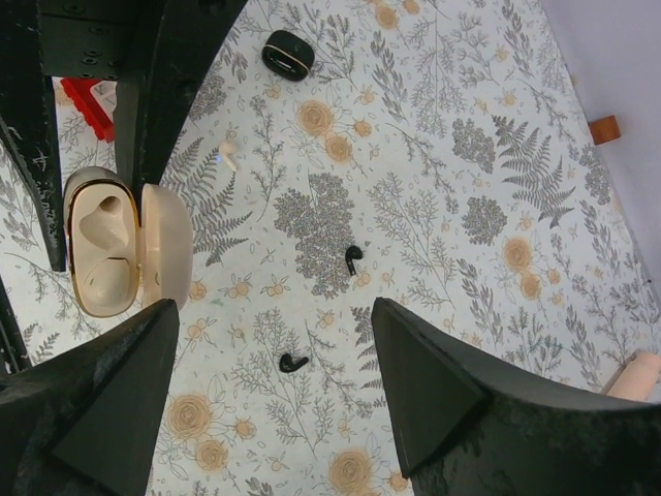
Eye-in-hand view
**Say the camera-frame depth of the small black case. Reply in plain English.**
From the lens, the small black case is about 454 millimetres away.

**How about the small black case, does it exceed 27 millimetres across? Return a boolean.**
true

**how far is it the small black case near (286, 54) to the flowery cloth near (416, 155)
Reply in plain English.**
The small black case near (286, 54) and the flowery cloth near (416, 155) sit about 183 millimetres from each other.

